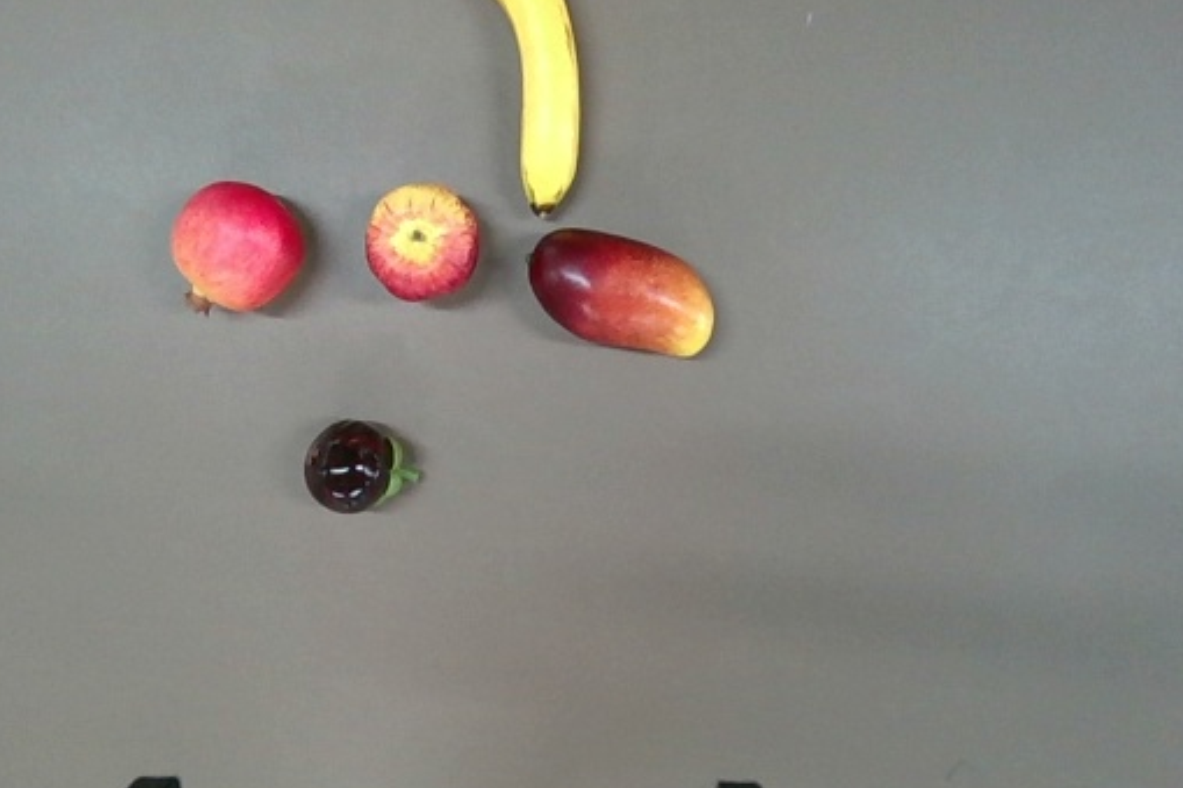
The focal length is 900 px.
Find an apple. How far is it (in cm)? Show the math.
Location: (421, 235)
Opposite edges: (421, 184), (421, 301)
Size in pixels = 301 - 184 = 117 px
True size ≈ 6.8 cm
Depth = focal length * true size / size in pixels = 900 * 6.8 / 117 = 52.3 cm
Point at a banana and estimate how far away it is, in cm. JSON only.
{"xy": [551, 82], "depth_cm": 54.3}
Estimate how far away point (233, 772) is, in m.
0.686
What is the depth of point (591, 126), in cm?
58.0
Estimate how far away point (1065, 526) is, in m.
0.615
